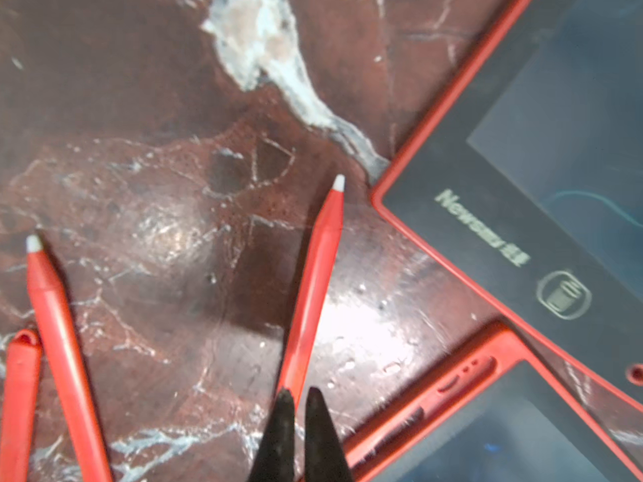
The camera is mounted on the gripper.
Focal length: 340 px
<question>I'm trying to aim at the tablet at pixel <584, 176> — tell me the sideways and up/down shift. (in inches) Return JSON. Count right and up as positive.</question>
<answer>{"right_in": 3.2, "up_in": 2.1}</answer>
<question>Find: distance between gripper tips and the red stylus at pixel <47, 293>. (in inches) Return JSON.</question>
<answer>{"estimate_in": 3.0}</answer>
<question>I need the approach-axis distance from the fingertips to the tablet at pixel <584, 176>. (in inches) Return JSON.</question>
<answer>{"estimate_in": 1.1}</answer>
